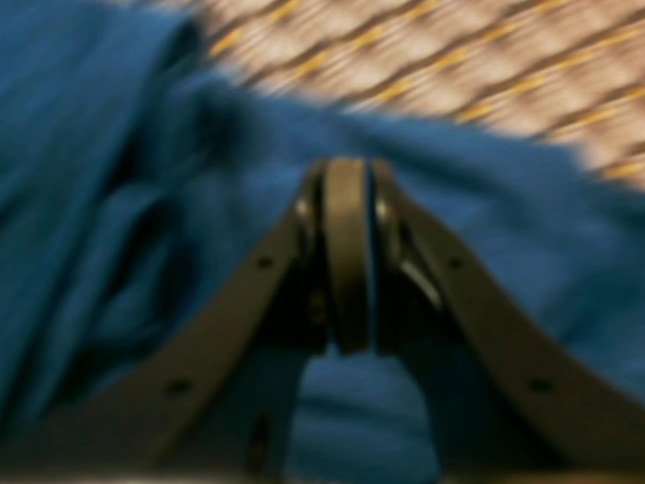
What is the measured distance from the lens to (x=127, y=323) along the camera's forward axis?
6.87 inches

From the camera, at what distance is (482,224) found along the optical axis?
0.188m

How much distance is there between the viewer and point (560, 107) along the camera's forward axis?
0.200m

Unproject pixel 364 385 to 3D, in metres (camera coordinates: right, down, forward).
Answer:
(0.017, 0.056, 0.182)

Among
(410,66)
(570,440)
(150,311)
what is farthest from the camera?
(410,66)

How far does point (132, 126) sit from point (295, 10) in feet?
0.287

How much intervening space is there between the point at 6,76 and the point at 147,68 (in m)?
0.052

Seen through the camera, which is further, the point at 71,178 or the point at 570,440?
the point at 71,178

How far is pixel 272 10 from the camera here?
203 millimetres

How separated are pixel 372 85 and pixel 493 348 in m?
0.163

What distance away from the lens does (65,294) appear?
17.4 cm

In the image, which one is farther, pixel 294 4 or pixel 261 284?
pixel 294 4

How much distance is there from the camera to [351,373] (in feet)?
0.597

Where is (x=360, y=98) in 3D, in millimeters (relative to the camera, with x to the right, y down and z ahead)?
(17, -63, 201)

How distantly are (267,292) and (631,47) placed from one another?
22.2cm

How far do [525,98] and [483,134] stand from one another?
0.032 m

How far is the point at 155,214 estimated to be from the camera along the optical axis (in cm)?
17.8

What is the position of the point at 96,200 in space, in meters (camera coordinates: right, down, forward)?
(-0.082, -0.015, 0.176)

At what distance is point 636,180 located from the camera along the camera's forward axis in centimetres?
19.7

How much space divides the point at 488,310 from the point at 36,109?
18.3 cm

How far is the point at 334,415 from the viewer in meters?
0.181

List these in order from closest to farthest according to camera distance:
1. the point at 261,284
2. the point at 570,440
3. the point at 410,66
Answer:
the point at 570,440 < the point at 261,284 < the point at 410,66
